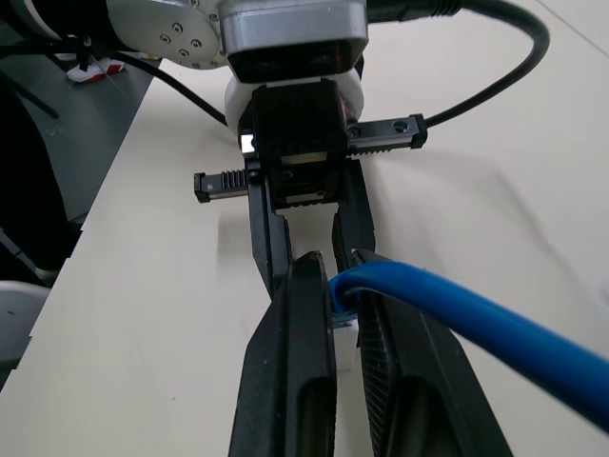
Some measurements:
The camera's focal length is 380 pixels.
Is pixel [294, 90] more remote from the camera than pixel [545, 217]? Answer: no
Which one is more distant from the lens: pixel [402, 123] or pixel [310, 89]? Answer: pixel [402, 123]
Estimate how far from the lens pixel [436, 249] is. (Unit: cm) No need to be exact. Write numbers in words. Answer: nineteen centimetres
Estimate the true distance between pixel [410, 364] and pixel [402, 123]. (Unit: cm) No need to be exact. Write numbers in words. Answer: thirteen centimetres
